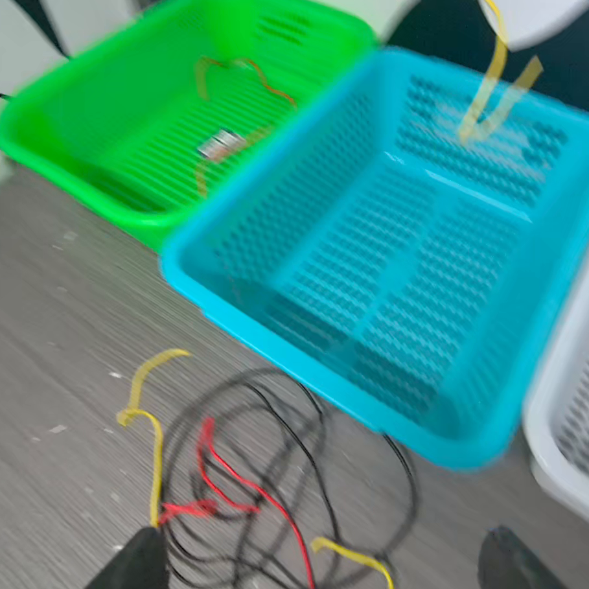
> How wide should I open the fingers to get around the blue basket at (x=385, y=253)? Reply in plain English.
25.7 cm, roughly.
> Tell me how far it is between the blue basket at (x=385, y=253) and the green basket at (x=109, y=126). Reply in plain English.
roughly 34.9 cm
